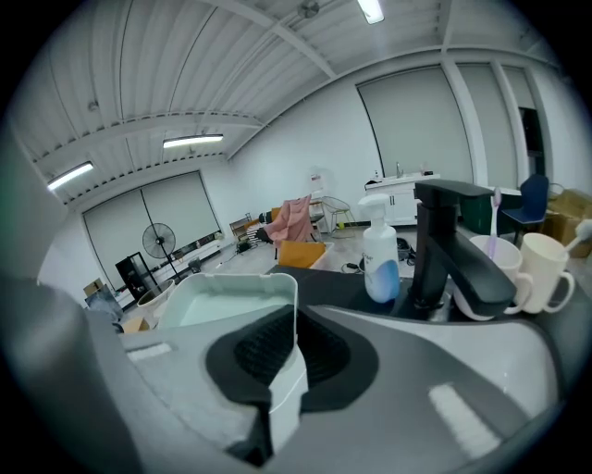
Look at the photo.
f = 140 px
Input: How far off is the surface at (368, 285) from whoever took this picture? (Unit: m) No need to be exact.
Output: ~0.21 meters
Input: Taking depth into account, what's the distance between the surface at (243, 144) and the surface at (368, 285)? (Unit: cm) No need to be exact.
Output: ~445 centimeters
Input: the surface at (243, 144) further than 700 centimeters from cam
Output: no
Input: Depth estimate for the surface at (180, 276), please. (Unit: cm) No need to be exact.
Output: ~283 centimeters
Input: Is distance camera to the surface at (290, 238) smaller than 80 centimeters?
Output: no
